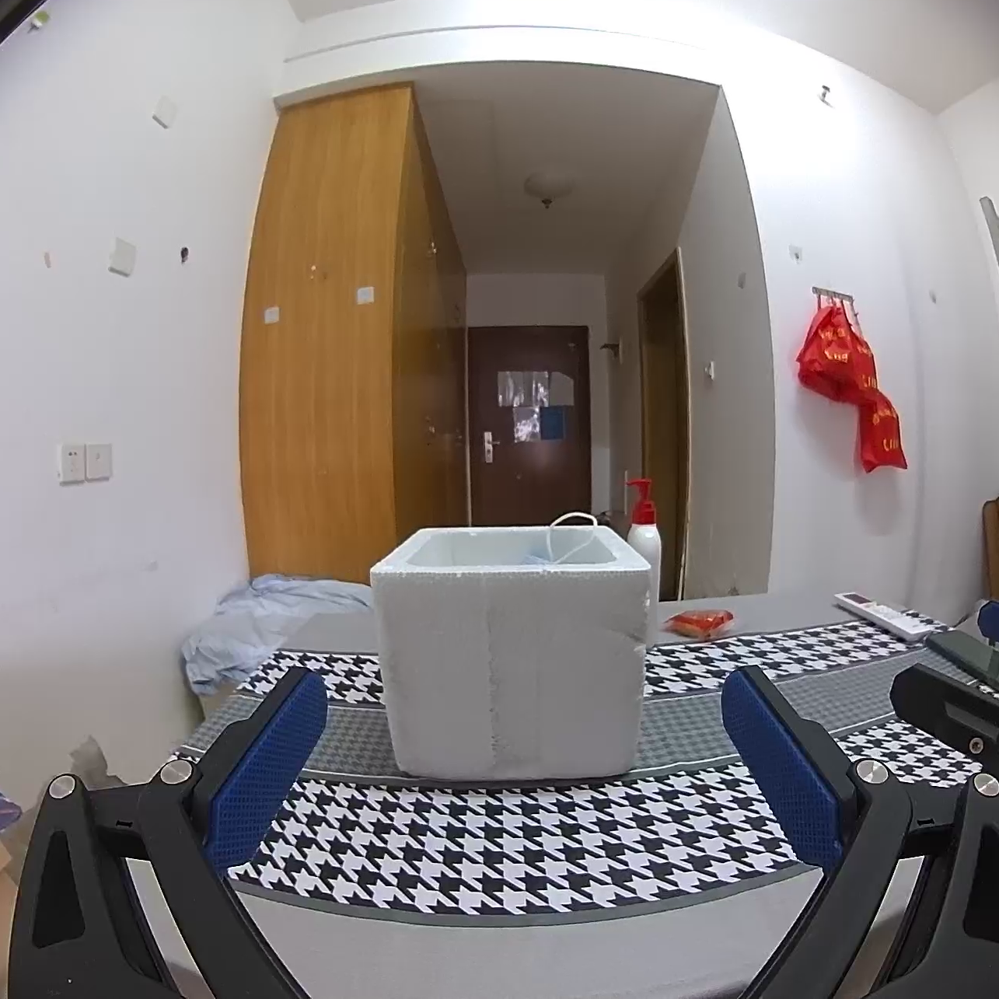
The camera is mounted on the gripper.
Where, right or left, would the remote be in a top-bottom flipped copy of the picture?
right

Pushing it toward the image centre, which direction does the remote go: left or right?
left

